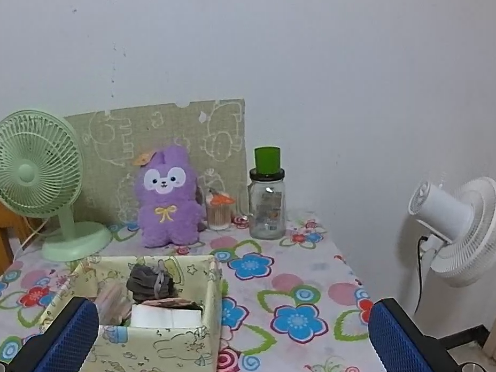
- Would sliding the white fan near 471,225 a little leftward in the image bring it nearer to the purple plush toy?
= yes
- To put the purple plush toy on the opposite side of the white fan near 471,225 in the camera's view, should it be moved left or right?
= right
